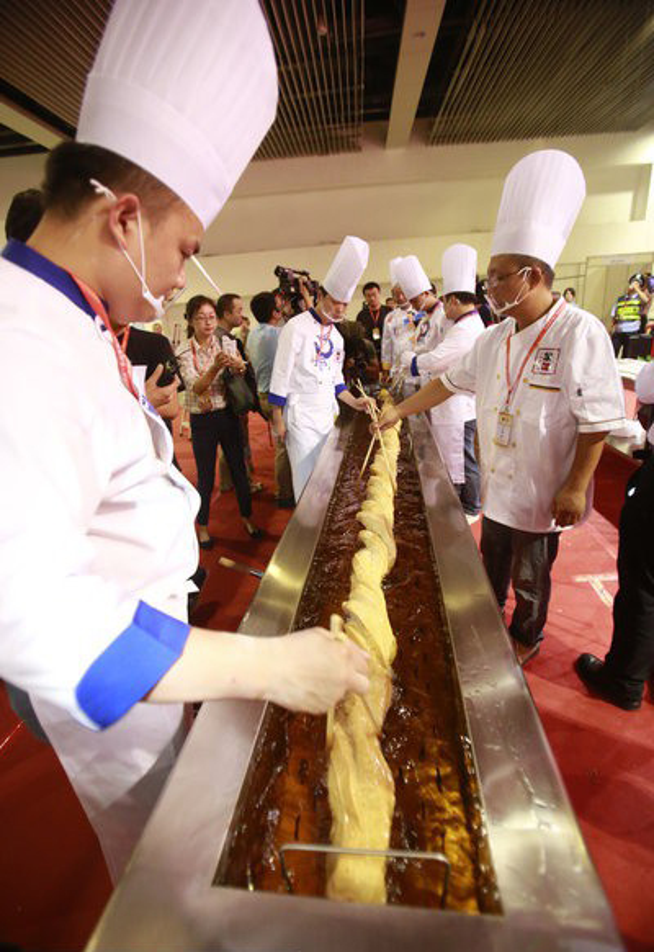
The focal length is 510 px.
Question: Measure the straight-line distance from the chef in white uniform located at (535,391) to the black shoe located at (602,682).
Options: 1.03 meters | 0.23 meters | 0.49 meters
Answer: 1.03 meters

Question: will need to grip the white chef hat located at (538,206), how wide is it
Options: 2.19 meters | 0.52 meters | 1.06 meters | 0.25 meters
Answer: 0.25 meters

Question: The black trousers located at (520,573) and the white chef hat located at (538,206): distance?
Options: 1.22 meters | 0.71 meters
Answer: 1.22 meters

Question: What distance is the black shoe located at (602,682) from the camera at?
Options: 1.03 meters | 1.74 meters
Answer: 1.74 meters

Question: For real, which is bigger: the blue sleeve cuff located at (131,664) or the white chef hat located at (538,206)?
Options: the white chef hat | the blue sleeve cuff
Answer: the white chef hat

Question: If I'm looking through this camera, how far away is the chef in white uniform located at (535,391)?
Options: 16.39 meters | 7.59 meters | 1.63 meters | 3.51 meters
Answer: 1.63 meters

Question: Is the black trousers located at (520,573) nearer the camera than the blue sleeve cuff located at (131,664), or is it the reverse?
Options: the black trousers | the blue sleeve cuff
Answer: the blue sleeve cuff

